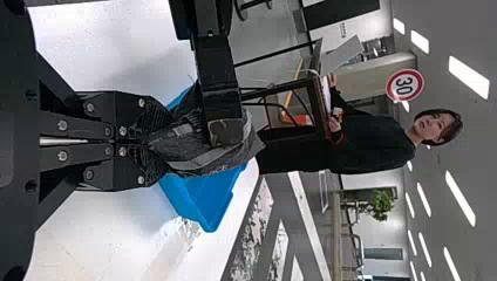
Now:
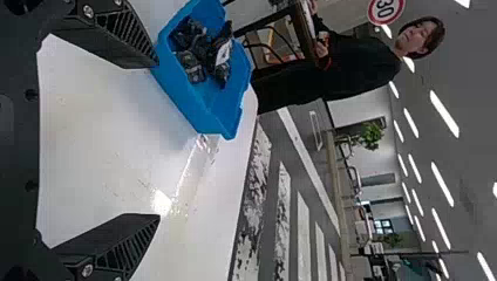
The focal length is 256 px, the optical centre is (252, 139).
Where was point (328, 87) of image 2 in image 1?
[338, 161]
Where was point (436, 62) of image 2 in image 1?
[453, 143]
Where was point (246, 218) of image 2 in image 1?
[232, 280]
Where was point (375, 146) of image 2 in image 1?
[384, 217]
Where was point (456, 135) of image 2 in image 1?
[472, 223]
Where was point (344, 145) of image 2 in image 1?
[350, 210]
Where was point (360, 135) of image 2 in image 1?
[369, 202]
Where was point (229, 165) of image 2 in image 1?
[209, 251]
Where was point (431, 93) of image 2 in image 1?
[447, 174]
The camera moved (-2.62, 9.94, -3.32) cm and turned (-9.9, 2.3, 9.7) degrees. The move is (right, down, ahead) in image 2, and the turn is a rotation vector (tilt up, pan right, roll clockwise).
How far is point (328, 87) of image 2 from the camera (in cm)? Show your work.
Same point in image 1: (338, 161)
Lens distortion: small
With the camera's turn undone = (338, 161) rotated by (9.9, -2.3, -9.7) degrees = (326, 103)
Shift in y = 103 - 87 = 16 px
Pixels from centre = 103 - 139 = -36 px
Depth = (focal length * move down - pixels from centre * move ahead) / shift = (256 * 9.94 - (-36) * (-3.32)) / 16 = (2544.64 - 119.52) / 16 = 2425.12 / 16 = 151.6 cm
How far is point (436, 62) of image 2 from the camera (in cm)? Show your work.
Same point in image 1: (453, 143)
Lens distortion: small
With the camera's turn undone = (453, 143) rotated by (9.9, -2.3, -9.7) degrees = (435, 66)
Shift in y = 66 - 62 = 4 px, too small to triangulate
Estimated depth ≈ 470.7 cm
